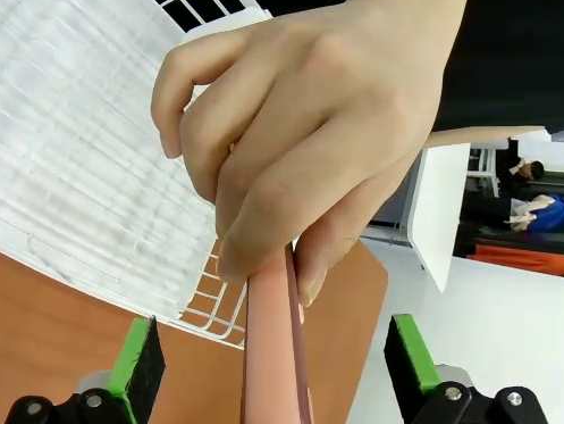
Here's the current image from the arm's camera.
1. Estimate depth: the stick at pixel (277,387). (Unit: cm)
Around 9.8 cm.
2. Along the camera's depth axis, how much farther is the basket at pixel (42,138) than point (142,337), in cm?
It's 22.5 cm farther away.
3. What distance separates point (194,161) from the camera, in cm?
Depth: 16.5 cm.
